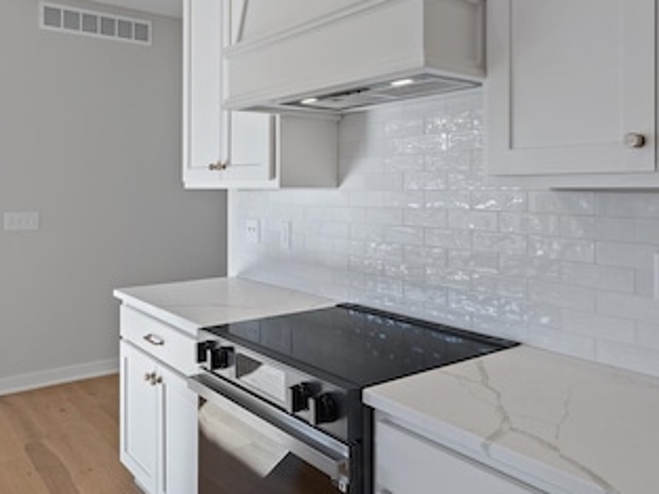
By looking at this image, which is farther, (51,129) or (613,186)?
(51,129)

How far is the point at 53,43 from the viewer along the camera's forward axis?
3838 mm

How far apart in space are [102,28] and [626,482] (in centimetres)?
417

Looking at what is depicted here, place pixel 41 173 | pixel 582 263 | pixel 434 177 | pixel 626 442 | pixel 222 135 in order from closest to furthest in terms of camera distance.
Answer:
pixel 626 442
pixel 582 263
pixel 434 177
pixel 222 135
pixel 41 173

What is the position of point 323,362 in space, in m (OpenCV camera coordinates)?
(-0.02, 0.29, 1.58)

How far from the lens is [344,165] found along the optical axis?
2310 millimetres

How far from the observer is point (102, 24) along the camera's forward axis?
13.2 feet

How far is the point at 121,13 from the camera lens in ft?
13.5

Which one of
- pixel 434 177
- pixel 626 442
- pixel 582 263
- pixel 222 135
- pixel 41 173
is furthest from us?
pixel 41 173

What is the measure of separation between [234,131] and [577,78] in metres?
1.46

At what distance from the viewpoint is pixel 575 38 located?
1.26 m

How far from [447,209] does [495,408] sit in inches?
31.4

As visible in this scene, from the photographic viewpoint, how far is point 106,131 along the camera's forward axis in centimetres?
417

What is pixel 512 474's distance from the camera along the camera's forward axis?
44.3 inches

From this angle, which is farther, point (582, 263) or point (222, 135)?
point (222, 135)

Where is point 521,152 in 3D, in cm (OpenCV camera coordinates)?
(44, -23, 138)

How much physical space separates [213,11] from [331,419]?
1810 millimetres

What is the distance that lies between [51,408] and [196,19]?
8.30 feet

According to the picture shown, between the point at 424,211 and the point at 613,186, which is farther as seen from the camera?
the point at 424,211

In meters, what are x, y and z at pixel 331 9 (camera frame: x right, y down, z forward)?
(0.00, -0.64, 1.53)

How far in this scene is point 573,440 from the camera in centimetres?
115

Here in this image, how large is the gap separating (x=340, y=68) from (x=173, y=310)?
3.72 feet

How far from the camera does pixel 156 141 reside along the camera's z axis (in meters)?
4.44
